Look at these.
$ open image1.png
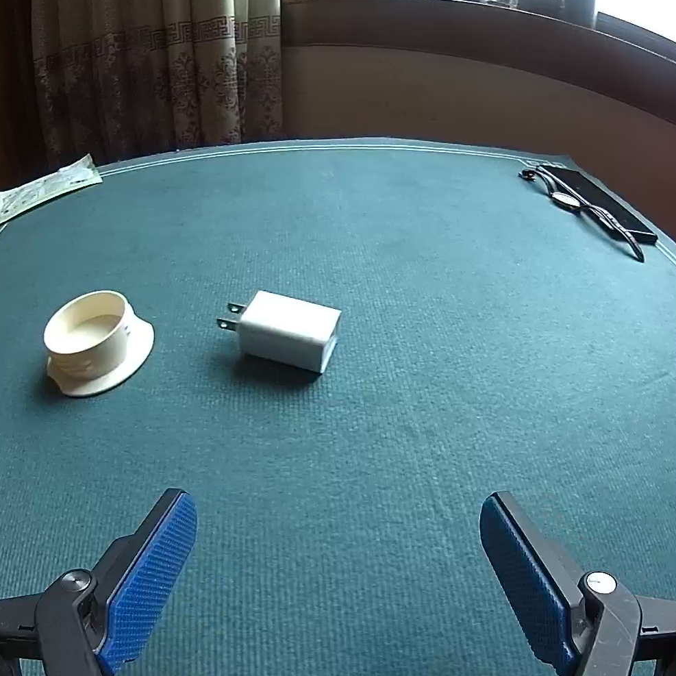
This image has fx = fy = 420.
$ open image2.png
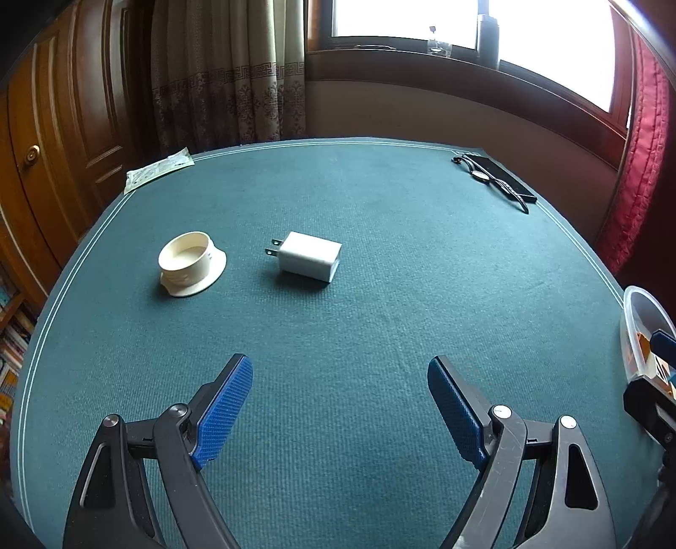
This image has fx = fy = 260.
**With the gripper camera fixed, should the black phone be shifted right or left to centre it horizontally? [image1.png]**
left

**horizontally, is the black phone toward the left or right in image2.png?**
right

